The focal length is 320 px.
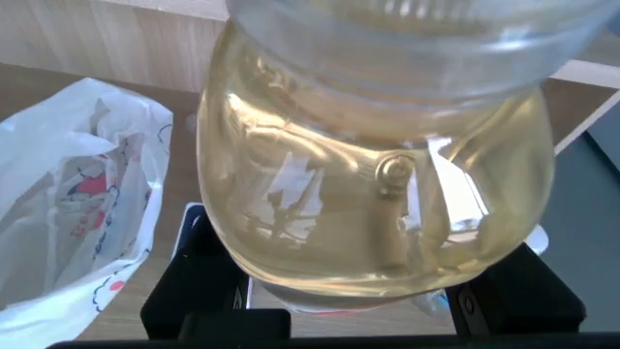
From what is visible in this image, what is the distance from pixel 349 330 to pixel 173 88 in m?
0.528

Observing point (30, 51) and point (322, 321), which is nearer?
point (322, 321)

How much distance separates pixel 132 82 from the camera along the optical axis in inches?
23.84

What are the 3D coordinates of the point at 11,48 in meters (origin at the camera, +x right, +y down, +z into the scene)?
(-0.541, -0.231, 0.566)

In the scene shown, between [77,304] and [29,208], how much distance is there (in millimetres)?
188

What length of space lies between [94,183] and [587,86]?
0.728 meters

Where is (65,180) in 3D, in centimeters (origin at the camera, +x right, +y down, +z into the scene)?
(-34.3, 0.8, 43.9)

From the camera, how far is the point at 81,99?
392 millimetres

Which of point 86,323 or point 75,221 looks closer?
point 86,323

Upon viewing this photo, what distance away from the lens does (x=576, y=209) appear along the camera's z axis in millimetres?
1560

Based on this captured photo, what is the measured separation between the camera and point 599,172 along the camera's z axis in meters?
1.776

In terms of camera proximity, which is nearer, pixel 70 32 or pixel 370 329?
pixel 370 329

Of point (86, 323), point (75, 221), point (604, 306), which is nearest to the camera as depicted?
point (86, 323)

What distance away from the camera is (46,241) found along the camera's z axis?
393mm

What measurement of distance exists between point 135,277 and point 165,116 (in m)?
0.212

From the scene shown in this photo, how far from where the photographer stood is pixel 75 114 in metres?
0.392

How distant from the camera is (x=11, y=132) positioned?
333 millimetres

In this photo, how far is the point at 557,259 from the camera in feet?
4.448

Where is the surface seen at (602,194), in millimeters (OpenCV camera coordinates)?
(1604, 106, 1665)

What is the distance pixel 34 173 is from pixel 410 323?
52.5 cm

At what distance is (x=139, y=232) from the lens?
330 millimetres

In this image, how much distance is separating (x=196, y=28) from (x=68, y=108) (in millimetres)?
234

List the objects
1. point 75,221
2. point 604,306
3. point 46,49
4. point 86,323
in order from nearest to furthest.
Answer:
point 86,323 → point 75,221 → point 46,49 → point 604,306
